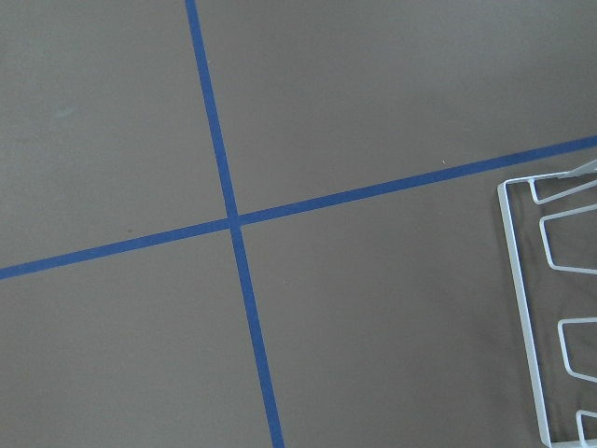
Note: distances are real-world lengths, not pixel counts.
- How far do you reckon the spot at (x=457, y=255) is from the spot at (x=419, y=96)? Round it.
- Roughly 0.15 meters in a straight line.
- Taking depth into account, what's the distance between the spot at (x=475, y=180) and the spot at (x=183, y=109)? Round it.
- Roughly 0.29 meters.
- please estimate depth for the spot at (x=459, y=137)
Round it.
- About 0.41 meters.
- Find the distance between the spot at (x=231, y=433) and the spot at (x=459, y=137). Round it.
- 0.34 meters
- Guess how far the spot at (x=475, y=180) is from the lens. Round it.
- Estimated at 0.40 meters.
- Range to the spot at (x=231, y=433)? Round it.
- 0.39 meters.
